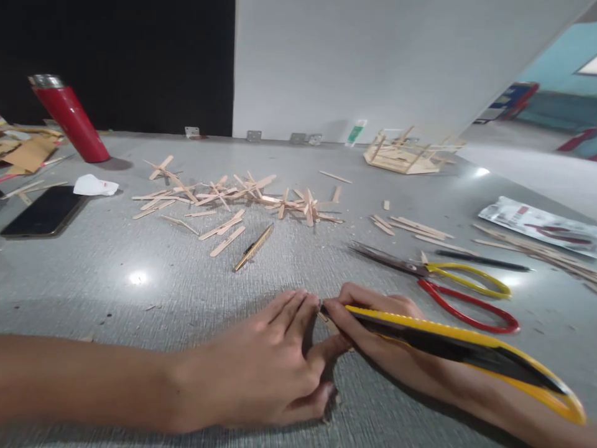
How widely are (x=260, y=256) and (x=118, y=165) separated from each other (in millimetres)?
476

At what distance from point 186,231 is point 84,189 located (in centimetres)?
23.9

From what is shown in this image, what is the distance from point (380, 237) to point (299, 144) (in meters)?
0.526

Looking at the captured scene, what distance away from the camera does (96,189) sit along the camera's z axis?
0.973 ft

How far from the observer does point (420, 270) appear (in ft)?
1.165

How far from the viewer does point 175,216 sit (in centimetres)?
32.1

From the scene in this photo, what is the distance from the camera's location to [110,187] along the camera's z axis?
1.035ft

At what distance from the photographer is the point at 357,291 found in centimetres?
22.8

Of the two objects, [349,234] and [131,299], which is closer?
[131,299]

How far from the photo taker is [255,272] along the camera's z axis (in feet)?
0.914

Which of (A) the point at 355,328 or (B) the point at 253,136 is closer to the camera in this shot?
(A) the point at 355,328

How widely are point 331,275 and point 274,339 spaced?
0.152m

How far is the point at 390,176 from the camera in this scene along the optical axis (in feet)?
2.050

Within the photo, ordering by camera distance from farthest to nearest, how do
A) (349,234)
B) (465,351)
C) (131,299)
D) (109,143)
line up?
(109,143) → (349,234) → (131,299) → (465,351)

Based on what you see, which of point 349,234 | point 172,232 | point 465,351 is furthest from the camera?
point 349,234

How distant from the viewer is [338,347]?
22.6 cm

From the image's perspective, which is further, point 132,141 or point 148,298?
point 132,141

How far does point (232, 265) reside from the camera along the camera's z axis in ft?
0.912

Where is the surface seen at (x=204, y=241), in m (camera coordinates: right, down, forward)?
(-0.148, 0.039, 0.294)

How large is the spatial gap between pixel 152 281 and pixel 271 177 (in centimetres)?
32.2

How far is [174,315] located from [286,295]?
0.443 ft

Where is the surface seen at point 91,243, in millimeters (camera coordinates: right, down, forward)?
(-311, 41, 233)

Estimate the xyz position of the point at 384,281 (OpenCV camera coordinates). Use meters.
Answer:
(0.111, 0.107, 0.328)
